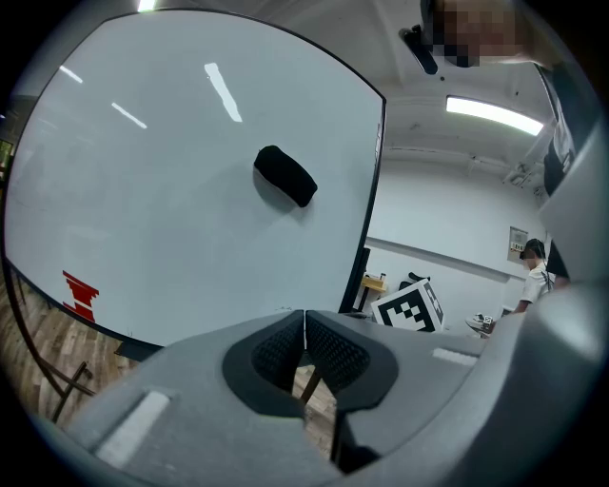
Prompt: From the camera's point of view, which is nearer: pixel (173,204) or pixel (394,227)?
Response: pixel (173,204)

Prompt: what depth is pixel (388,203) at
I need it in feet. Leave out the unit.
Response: 8.9

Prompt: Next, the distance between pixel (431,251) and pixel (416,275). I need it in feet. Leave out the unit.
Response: 1.7

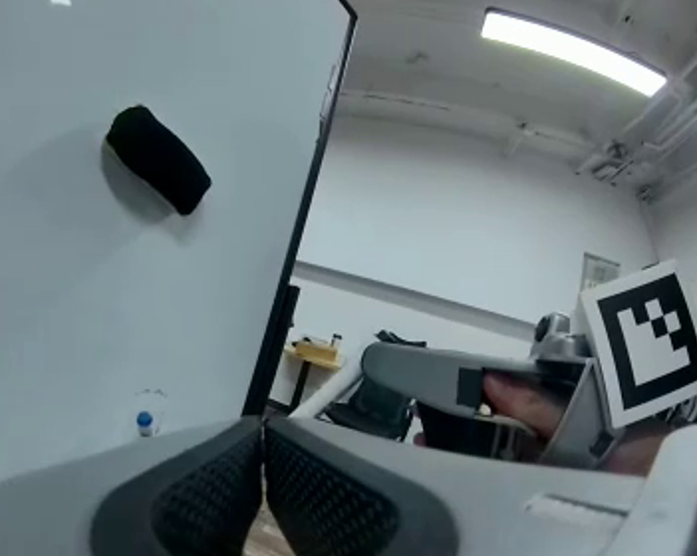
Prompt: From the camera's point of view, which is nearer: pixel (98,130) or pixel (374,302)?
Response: pixel (98,130)

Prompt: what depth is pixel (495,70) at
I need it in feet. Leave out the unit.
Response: 8.3

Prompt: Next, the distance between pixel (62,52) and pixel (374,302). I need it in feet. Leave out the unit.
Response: 9.9

